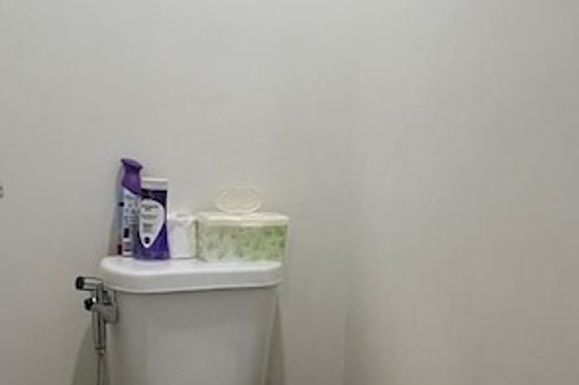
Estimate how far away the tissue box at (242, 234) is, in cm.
163.8
